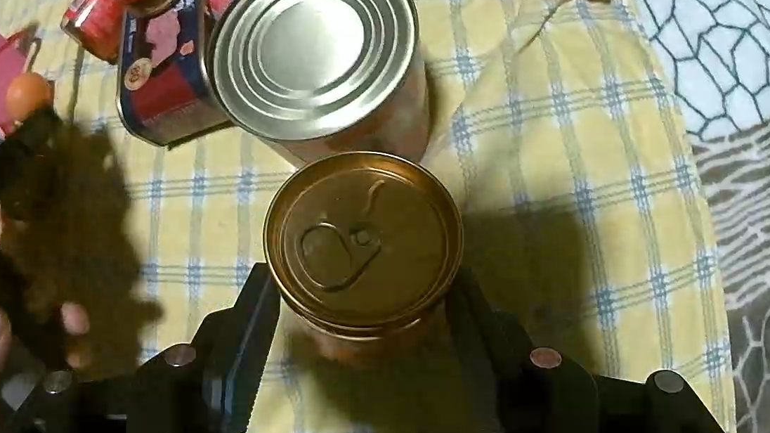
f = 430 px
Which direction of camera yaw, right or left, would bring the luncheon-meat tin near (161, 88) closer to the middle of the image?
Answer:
left
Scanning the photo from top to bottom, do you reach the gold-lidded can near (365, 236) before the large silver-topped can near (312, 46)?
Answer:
no
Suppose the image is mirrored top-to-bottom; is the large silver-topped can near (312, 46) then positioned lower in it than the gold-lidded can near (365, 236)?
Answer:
yes
